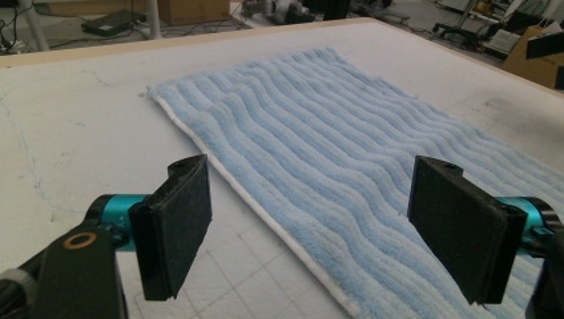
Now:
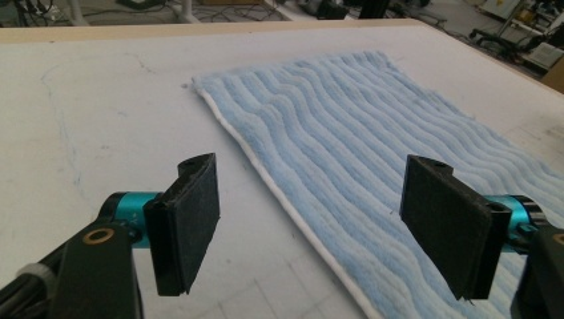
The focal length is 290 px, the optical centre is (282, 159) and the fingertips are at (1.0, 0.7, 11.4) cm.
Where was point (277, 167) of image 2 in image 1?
[227, 154]
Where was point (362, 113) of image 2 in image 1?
[310, 102]
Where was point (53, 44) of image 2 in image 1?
[10, 69]
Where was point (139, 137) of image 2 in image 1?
[97, 143]
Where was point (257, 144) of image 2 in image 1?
[207, 136]
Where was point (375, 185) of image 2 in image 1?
[321, 162]
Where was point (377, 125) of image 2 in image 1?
[324, 111]
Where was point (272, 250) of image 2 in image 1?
[222, 225]
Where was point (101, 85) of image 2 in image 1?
[60, 101]
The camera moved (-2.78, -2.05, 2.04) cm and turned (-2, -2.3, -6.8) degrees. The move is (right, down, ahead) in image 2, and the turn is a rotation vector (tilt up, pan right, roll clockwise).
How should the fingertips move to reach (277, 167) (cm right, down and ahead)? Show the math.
Match in image 1: (227, 154)
Lens distortion: small
Without the rotation = (227, 154) rotated by (2, 2.3, 6.8) degrees = (240, 138)
Parallax in x = 240 − 277 = -37 px
Pixels from centre = 240 − 282 = -42 px
Depth = (focal length × move right − pixels from centre × move ahead) / parallax = (290 × (-2.78) − (-42) × 2.04) / (-37) = (-806.2 − (-85.68)) / (-37) = -720.52 / (-37) = 19.5 cm
Right of the camera = (x − centre x) × depth / focal length = (277 − 282) × 19.5 / 290 = -0.3 cm
Down from the camera = (y − centre y) × depth / focal length = (167 − 159) × 19.5 / 290 = 0.5 cm
Offset = (right, down, depth) − fingertips = (-0.3, 0.5, 19.5) − (1.0, 0.7, 11.4) = (-1.3, -0.2, 8.1) cm
Between the fingers? no
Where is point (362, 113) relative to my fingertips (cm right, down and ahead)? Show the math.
Match in image 1: (310, 102)
Lens distortion: small
Without the rotation = (310, 102) rotated by (2, 2.3, 6.8) degrees = (329, 96)
Parallax in x = 329 − 362 = -33 px
Pixels from centre = 329 − 282 = 47 px
Depth = (focal length × move right − pixels from centre × move ahead) / parallax = (290 × (-2.78) − 47 × 2.04) / (-33) = (-806.2 − 95.88) / (-33) = -902.08 / (-33) = 27.3 cm
Right of the camera = (x − centre x) × depth / focal length = (362 − 282) × 27.3 / 290 = 7.5 cm
Down from the camera = (y − centre y) × depth / focal length = (113 − 159) × 27.3 / 290 = -4.3 cm
Offset = (right, down, depth) − fingertips = (7.5, -4.3, 27.3) − (1.0, 0.7, 11.4) = (6.5, -5.0, 15.9) cm
Between the fingers? no
